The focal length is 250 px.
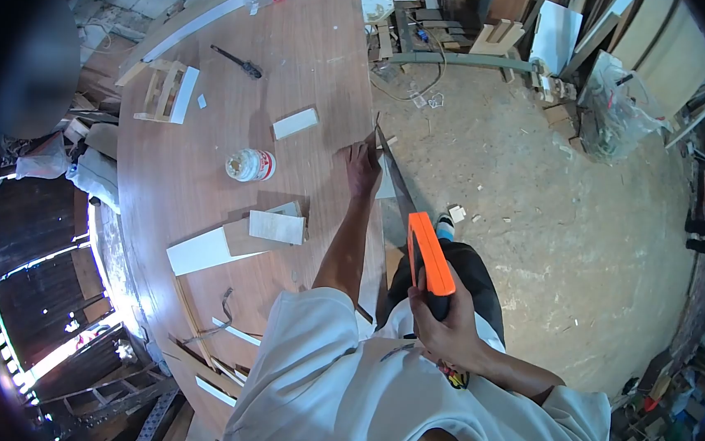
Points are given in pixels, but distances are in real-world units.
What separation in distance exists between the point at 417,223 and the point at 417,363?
0.167 metres

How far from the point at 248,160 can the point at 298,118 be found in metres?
0.168

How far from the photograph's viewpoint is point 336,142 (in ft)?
1.991

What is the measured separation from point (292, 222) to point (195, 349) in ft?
2.556

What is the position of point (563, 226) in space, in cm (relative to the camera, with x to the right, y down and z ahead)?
(131.5, 2.3, 118.1)

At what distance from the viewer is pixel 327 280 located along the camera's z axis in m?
0.350

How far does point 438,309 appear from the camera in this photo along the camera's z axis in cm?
24.5

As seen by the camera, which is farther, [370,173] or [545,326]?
[545,326]

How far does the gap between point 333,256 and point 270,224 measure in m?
0.296

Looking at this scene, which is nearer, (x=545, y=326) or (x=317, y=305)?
(x=317, y=305)

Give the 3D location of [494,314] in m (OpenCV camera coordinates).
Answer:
(0.355, 0.236, 0.533)

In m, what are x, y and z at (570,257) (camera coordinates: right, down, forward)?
(1.454, 0.235, 1.216)

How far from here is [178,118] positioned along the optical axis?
67.2cm

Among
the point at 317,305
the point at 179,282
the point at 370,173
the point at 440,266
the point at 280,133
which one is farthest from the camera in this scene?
the point at 179,282

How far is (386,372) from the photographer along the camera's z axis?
0.820ft

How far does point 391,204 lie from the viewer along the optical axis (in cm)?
134.1

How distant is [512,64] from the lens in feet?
3.325

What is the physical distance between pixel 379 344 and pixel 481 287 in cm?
44.5

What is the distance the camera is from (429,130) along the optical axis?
126.9 centimetres

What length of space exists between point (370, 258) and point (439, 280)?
1.354 feet

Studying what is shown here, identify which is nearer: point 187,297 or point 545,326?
point 187,297

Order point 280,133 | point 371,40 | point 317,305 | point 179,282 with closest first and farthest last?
point 317,305
point 280,133
point 179,282
point 371,40

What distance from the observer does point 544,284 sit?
126.8 cm
